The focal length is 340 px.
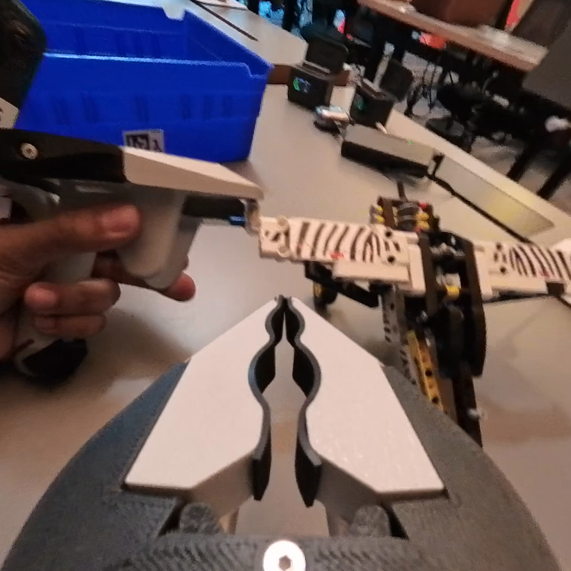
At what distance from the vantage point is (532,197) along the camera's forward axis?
1.889 feet

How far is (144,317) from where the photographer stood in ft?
0.81

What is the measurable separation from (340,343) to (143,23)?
0.55 metres

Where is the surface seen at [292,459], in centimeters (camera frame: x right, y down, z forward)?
(0.4, 10.6, 19.0)

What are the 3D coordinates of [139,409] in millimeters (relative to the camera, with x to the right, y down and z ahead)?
(-35, 30, 77)

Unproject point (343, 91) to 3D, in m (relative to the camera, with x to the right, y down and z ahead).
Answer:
(0.121, -0.399, 0.782)

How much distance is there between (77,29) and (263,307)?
0.50 metres

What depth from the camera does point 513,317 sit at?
333 mm

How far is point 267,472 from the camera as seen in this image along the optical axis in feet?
0.23

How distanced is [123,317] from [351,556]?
0.23 metres

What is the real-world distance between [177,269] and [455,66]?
2027mm

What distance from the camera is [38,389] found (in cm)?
19.2

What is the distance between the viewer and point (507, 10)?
2647 millimetres

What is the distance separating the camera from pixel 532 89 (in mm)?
373

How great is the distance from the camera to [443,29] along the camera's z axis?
5.568ft

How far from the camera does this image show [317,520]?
0.17 metres

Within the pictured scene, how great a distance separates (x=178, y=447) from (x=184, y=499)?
1.1 centimetres
